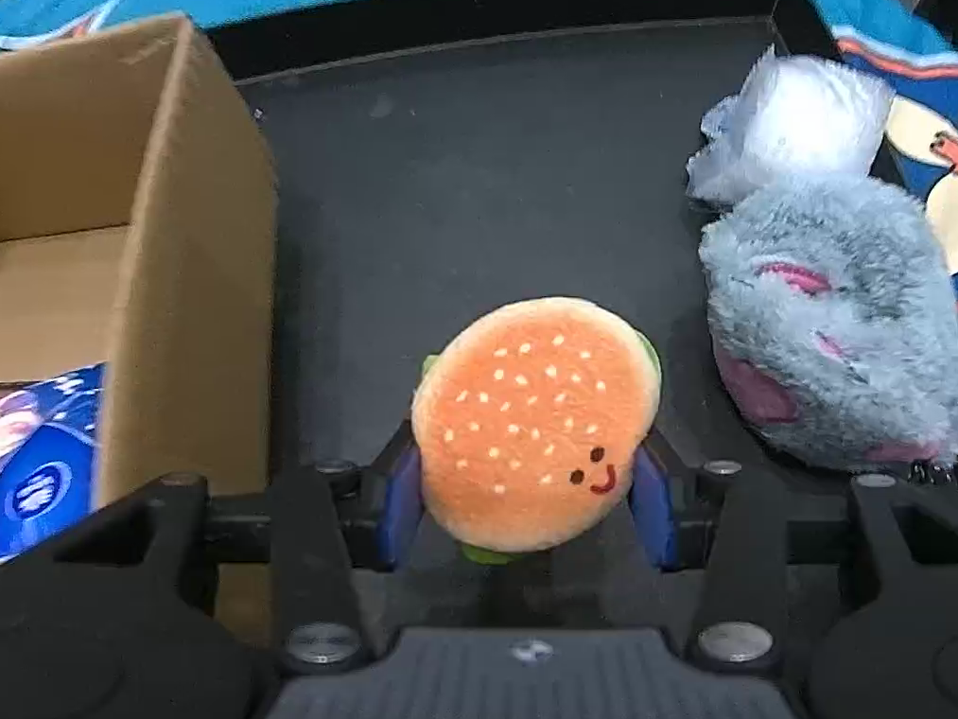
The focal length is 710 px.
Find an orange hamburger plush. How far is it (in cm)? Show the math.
Pixel: (534, 412)
Edge pixels: (520, 303), (559, 543)
Apparent span = sqrt((559 - 520)**2 + (543 - 303)**2) = 243 px
True span ~ 4.7 cm
Depth = focal length * true span / apparent span = 710 * 4.7 / 243 = 13.7 cm
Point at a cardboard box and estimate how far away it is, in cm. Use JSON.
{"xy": [45, 212], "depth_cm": 23.4}
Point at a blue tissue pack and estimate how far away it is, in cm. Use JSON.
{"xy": [41, 455], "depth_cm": 17.3}
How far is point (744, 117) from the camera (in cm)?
21.7
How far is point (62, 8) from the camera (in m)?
0.349
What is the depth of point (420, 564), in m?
0.199
